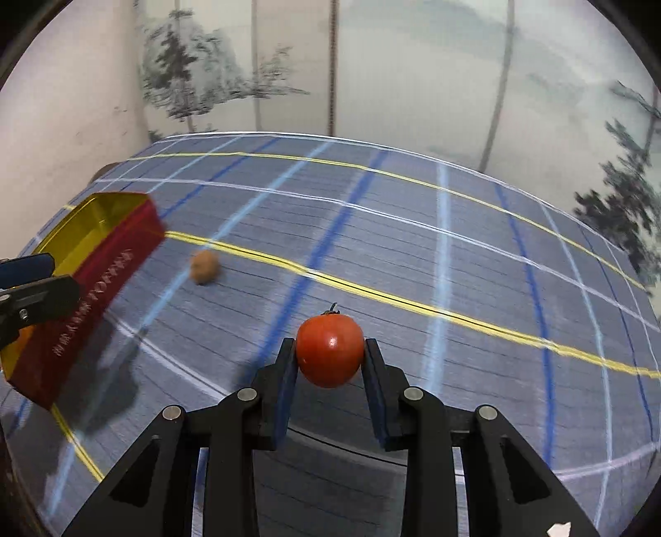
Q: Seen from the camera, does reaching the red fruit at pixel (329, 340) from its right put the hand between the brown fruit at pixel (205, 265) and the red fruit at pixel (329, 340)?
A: no
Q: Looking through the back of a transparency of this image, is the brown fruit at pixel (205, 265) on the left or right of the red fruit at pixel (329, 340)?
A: right
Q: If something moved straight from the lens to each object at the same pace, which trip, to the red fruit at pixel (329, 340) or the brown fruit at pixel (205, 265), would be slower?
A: the brown fruit
